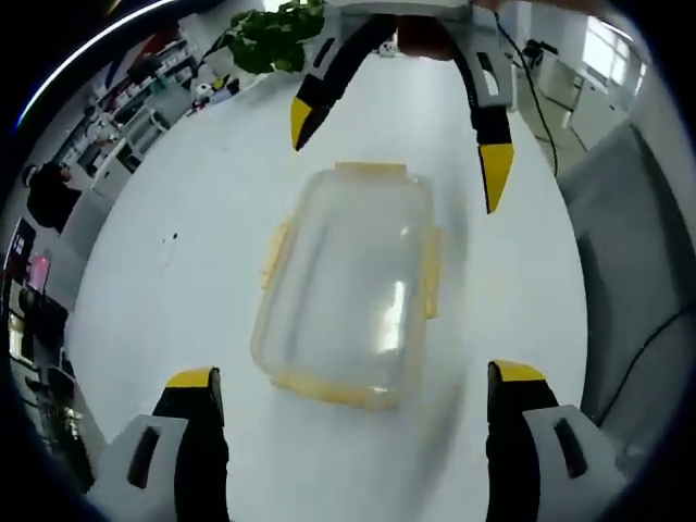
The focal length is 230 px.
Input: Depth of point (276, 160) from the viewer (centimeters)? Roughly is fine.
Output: 32 cm
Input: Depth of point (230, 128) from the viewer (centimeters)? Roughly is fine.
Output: 42 cm
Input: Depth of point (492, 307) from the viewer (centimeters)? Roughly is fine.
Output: 19 cm
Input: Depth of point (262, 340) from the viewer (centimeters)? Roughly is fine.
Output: 21 cm
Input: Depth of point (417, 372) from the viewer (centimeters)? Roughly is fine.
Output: 18 cm
